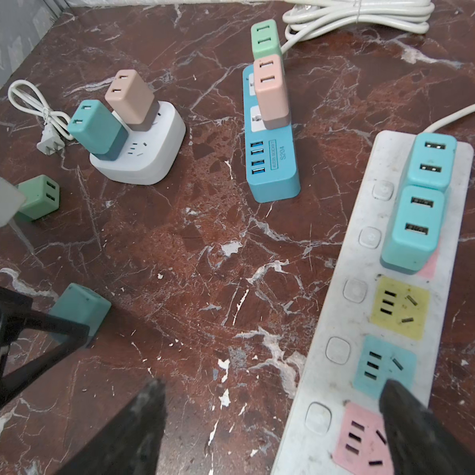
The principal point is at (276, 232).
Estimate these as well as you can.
### Find the green plug in the camera frame (x forward, y right, z down) and report its coordinates in millimetres.
[322, -278, -47]

### If the gripper had to move its fingertip point to the long white power strip, what x, y, z displacement in millimetres along the camera axes (x forward, y right, z down) would that be?
[100, 53, 5]

